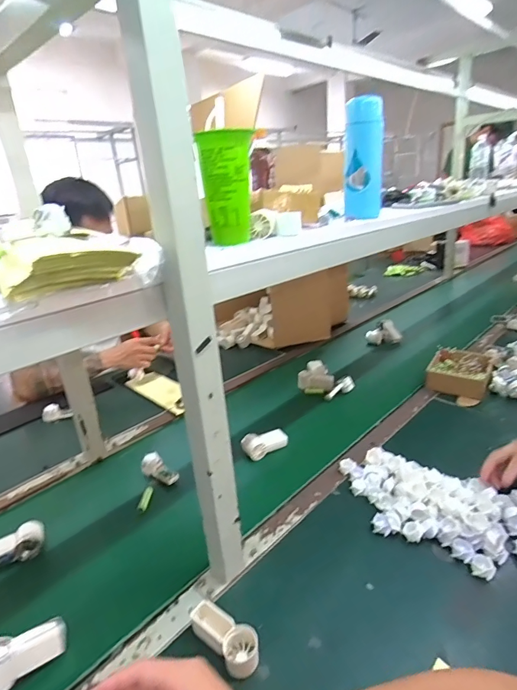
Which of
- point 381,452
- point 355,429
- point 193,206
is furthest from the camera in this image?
point 355,429

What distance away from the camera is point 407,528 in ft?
2.057

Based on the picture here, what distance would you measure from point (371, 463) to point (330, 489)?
0.090m

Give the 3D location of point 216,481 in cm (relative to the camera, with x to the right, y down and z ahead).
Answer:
(-5.4, 17.4, 51.7)

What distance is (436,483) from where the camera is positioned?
2.230 ft

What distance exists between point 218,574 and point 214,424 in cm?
25.1

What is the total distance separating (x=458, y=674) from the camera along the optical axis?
336mm

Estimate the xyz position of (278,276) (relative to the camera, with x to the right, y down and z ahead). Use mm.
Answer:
(76, -263, 1565)

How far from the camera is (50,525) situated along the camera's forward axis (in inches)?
28.54

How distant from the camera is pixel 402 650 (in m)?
0.547

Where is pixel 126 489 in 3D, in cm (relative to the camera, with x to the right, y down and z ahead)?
(-26.0, 28.6, 80.2)

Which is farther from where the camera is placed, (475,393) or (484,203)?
(484,203)

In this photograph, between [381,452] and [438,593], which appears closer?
[438,593]

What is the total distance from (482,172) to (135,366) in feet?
6.155

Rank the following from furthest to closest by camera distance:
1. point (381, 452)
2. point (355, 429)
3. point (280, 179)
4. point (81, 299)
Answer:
point (280, 179) → point (355, 429) → point (381, 452) → point (81, 299)

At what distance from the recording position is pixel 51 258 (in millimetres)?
352

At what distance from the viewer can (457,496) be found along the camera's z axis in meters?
0.671

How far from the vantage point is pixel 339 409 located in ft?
3.670

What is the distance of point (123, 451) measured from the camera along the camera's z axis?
90.1 cm

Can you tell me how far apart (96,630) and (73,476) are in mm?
281

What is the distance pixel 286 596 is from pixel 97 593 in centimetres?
33.7

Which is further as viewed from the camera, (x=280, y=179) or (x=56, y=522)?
(x=280, y=179)

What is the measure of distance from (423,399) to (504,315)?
27.42 inches
